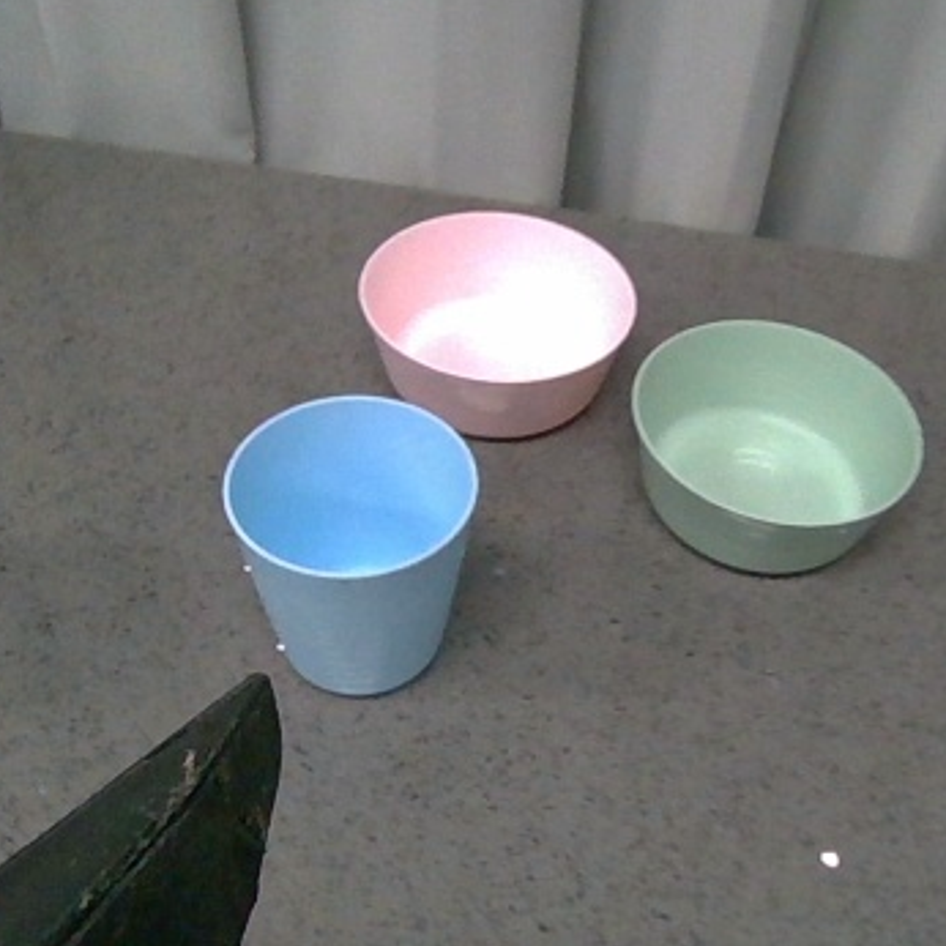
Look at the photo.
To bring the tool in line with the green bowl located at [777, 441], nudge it right.
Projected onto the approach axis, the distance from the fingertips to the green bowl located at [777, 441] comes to 14.1 inches.
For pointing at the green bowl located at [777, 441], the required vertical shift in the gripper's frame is down.
